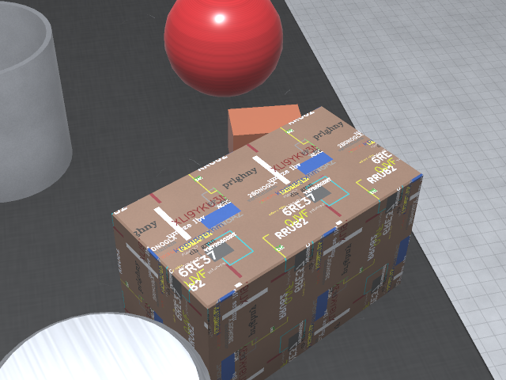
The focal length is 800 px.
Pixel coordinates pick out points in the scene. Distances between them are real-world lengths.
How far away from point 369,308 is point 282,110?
141 millimetres

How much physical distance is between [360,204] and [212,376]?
0.100 m

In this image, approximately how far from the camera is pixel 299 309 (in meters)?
0.368

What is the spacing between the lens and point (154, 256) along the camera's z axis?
33.6cm

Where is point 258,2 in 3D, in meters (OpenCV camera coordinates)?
(0.004, -0.120, 0.516)

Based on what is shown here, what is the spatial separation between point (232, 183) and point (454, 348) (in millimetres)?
140

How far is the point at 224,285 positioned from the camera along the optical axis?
1.063ft

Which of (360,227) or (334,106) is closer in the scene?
(360,227)

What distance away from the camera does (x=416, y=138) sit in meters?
1.797

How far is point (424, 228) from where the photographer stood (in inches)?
62.39

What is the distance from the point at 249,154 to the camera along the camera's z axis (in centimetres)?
38.5

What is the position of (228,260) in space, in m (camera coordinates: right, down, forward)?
(-0.010, 0.029, 0.334)

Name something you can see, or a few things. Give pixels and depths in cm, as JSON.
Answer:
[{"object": "box", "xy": [269, 244], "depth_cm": 34.2}]

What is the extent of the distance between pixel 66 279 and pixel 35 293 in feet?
0.057

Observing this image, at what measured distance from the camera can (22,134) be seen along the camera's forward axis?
0.448 m

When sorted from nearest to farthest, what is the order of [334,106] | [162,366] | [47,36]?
[162,366] < [47,36] < [334,106]

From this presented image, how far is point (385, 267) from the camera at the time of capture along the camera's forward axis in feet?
1.332

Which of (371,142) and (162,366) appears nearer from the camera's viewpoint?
(162,366)
